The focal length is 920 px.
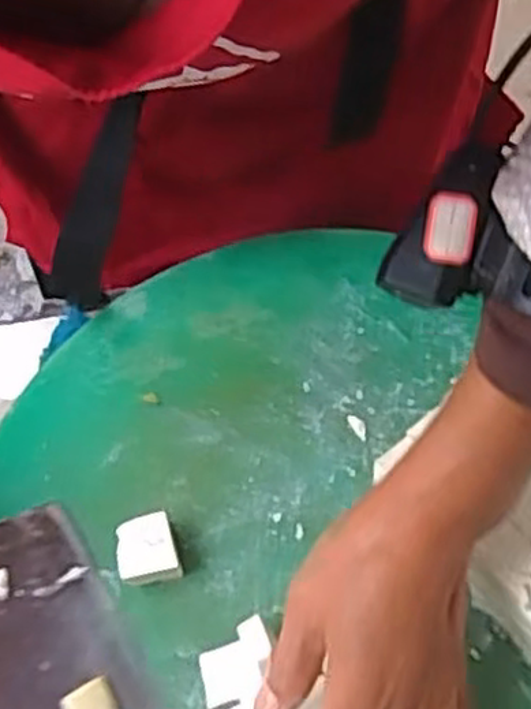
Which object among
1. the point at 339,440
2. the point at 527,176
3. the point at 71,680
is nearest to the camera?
the point at 527,176

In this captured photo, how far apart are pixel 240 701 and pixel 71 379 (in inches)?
8.09

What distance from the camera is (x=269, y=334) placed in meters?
0.561

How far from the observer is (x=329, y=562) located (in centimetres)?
40.1

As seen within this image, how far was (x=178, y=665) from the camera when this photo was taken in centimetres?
48.6

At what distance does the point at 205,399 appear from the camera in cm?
54.5

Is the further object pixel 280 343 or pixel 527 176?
pixel 280 343

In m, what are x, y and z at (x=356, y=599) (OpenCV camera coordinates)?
(0.037, 0.097, 0.389)

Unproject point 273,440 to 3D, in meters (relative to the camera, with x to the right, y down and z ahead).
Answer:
(0.005, 0.047, 0.532)

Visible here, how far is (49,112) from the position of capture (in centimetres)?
58.5

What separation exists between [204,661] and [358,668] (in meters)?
0.115

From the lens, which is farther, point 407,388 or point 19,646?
point 407,388

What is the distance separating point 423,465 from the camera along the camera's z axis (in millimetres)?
382

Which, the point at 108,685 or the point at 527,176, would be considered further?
the point at 108,685

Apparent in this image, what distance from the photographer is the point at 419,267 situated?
1.222 ft

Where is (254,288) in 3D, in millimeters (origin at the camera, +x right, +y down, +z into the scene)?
(-7, -42, 575)

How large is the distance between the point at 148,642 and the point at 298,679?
0.099 metres

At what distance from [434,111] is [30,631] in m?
0.380

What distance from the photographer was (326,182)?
596mm

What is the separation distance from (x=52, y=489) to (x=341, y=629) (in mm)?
206

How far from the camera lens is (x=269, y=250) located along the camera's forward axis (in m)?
0.588

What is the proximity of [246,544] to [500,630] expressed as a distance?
0.446 ft

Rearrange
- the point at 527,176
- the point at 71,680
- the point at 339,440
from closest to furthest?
the point at 527,176 → the point at 71,680 → the point at 339,440
